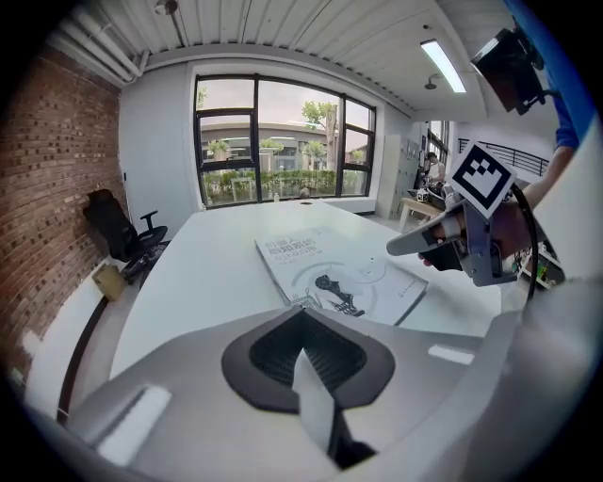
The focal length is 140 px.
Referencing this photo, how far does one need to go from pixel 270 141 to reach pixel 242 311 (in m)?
2.564

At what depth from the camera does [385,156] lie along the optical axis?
8.296 feet

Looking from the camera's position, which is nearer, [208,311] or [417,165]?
[208,311]

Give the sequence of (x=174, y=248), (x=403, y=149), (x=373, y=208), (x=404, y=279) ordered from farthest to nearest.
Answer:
(x=373, y=208)
(x=403, y=149)
(x=174, y=248)
(x=404, y=279)

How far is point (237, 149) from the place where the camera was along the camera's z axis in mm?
1890

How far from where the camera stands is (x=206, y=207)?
2.036 metres

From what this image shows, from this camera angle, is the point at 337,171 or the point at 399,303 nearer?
the point at 399,303

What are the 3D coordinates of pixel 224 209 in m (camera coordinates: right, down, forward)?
(-0.329, -0.130, 0.572)

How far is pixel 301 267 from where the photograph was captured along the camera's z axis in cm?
20.7

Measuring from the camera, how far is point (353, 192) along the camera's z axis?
3134mm

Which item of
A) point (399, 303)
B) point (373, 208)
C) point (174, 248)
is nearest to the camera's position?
point (399, 303)

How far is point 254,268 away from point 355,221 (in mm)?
349

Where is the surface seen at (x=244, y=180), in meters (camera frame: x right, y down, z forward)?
(-0.906, -0.959, 2.134)

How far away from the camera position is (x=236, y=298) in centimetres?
16.2

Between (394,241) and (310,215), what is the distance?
1.071 ft

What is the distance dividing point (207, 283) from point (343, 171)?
3129 mm

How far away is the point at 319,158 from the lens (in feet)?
8.193

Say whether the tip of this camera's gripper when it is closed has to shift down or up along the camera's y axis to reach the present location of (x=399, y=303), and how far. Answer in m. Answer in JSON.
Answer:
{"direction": "down", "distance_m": 0.023}

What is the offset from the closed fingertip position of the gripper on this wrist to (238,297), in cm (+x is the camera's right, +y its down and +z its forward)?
(-8.6, 2.0, 5.5)

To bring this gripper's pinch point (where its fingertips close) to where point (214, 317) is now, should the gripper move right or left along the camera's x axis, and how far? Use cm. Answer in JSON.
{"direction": "left", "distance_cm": 10.4}

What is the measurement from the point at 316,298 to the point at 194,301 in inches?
6.04

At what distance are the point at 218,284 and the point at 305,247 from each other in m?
0.159

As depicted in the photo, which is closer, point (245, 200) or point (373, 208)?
point (245, 200)

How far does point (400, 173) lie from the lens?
8.049ft

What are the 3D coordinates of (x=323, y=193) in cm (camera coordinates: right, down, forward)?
(47.8, -94.4, 283.5)

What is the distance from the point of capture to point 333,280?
7.19 inches

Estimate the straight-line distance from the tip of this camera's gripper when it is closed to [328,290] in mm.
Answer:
63
